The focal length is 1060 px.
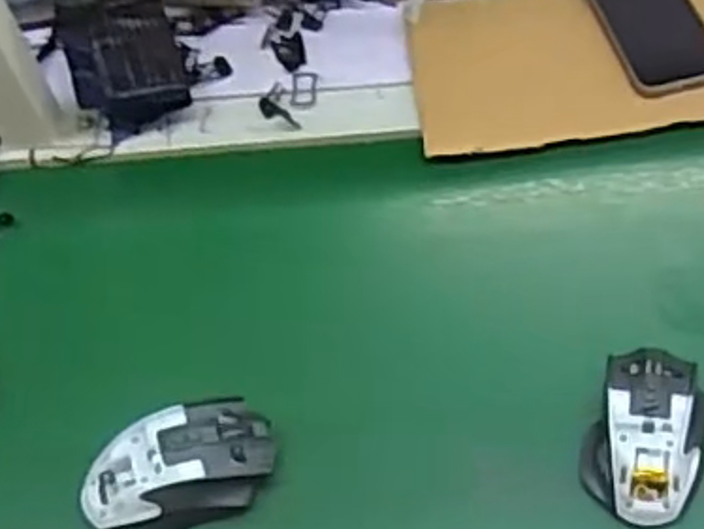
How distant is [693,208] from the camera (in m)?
0.764

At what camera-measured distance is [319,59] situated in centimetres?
89.9

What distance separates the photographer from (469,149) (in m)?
0.821

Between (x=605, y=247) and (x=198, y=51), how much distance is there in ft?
1.238

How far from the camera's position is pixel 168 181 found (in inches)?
33.72

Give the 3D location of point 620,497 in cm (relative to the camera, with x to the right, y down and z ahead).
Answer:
(16.2, 14.1, 62.0)

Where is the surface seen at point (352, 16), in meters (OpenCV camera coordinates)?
(0.005, -0.208, 0.928)

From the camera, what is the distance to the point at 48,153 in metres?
0.873

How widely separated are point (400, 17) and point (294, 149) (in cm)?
15.9

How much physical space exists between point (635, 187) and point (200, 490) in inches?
15.10

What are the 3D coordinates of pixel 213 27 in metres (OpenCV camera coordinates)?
(-0.110, -0.195, 0.934)

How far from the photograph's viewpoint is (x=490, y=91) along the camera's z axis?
843mm

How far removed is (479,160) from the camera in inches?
32.33

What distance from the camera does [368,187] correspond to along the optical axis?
82.1 centimetres

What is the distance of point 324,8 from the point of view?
93.7 cm
